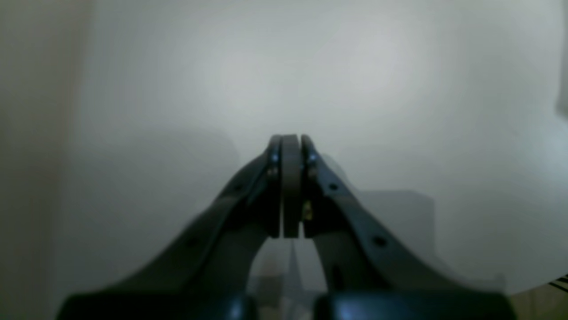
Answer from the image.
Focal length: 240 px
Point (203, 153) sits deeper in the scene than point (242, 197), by 3in.
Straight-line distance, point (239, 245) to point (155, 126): 5in.
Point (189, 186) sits 6in from the camera.
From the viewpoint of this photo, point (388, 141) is 6in away.
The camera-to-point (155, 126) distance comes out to 6in.
